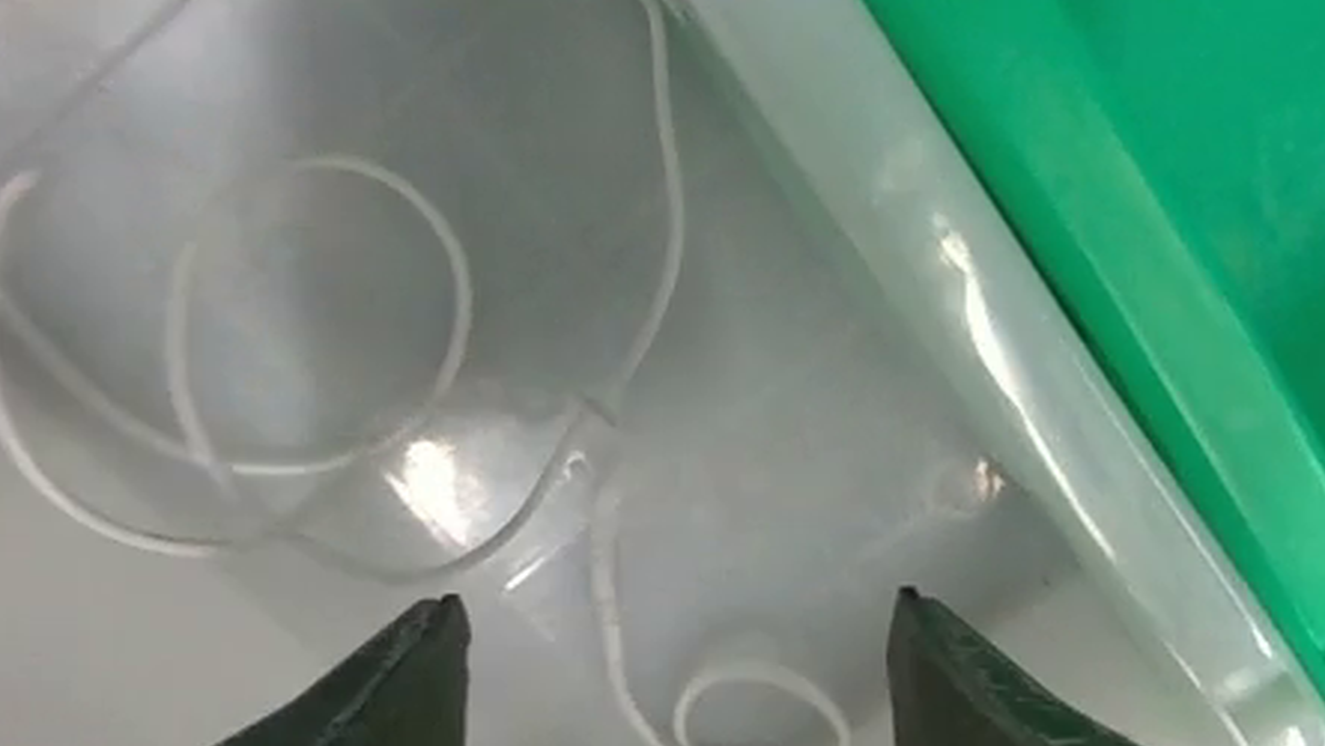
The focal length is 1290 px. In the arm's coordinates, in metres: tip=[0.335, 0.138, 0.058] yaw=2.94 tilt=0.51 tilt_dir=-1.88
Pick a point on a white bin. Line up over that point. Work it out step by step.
White bin: pixel (258, 1)
Spot straight below the gripper: (658, 486)
Error right in the image ≈ -0.050 m
Error up in the image ≈ 0.067 m
Image right, in the arm's axes = (cos(yaw), sin(yaw)) = (cos(2.94), sin(2.94)) = (-0.980, 0.200)
Image up, in the arm's axes = (-sin(yaw), cos(yaw)) = (-0.200, -0.980)
Move = error right * image right + error up * image up = -0.050 * (-0.980, 0.200) + 0.067 * (-0.200, -0.980) = (0.036, -0.076) m
Goal = tip + move = (0.335, 0.138) + (0.036, -0.076) = (0.371, 0.062) m
Length of the move = sqrt(0.036^2 + (-0.076)^2) = 0.084 m
Lined up already (within 0.02 m)? 0.084 >= 0.02, so no
